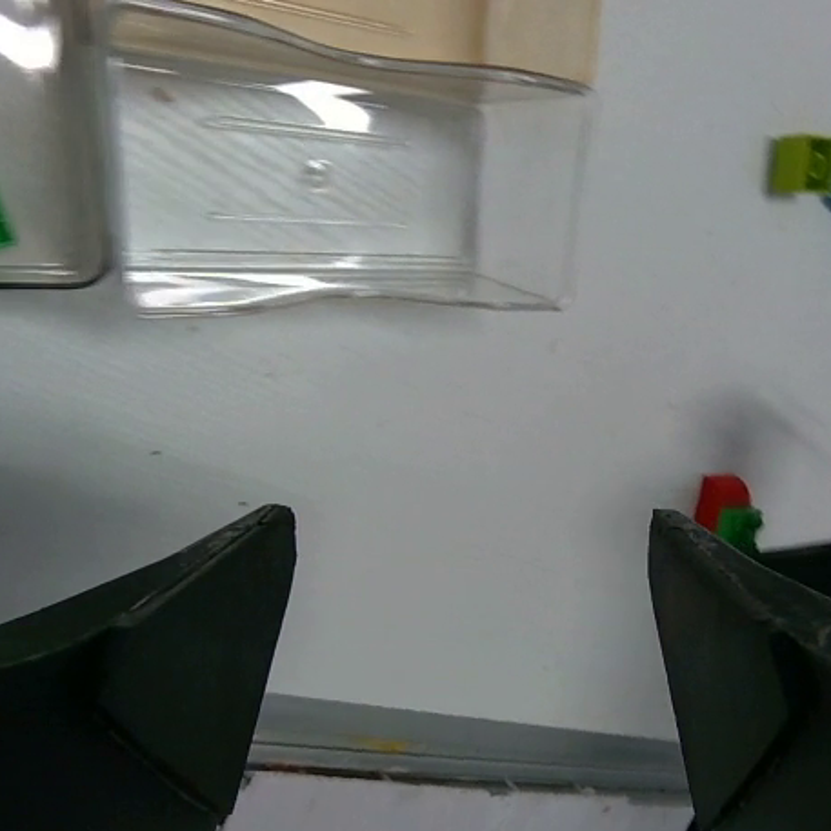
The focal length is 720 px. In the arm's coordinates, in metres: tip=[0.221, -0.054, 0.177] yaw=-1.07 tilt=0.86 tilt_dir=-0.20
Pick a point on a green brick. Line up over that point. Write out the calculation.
Green brick: pixel (804, 159)
Spot straight below the gripper: (229, 395)
Offset right in the picture: about 0.320 m
Offset up in the picture: about 0.104 m
Picture right, in the arm's axes = (cos(yaw), sin(yaw)) = (cos(-1.07), sin(-1.07)) = (0.480, -0.877)
Picture up, in the arm's axes = (-sin(yaw), cos(yaw)) = (0.877, 0.480)
Move = offset right * picture right + offset up * picture up = 0.320 * (0.480, -0.877) + 0.104 * (0.877, 0.480) = (0.245, -0.231) m
Goal = tip + move = (0.221, -0.054) + (0.245, -0.231) = (0.466, -0.285) m
Length of the move = sqrt(0.245^2 + (-0.231)^2) = 0.337 m
Lined up to begin with (within 0.02 m)? 0.337 >= 0.02, so no
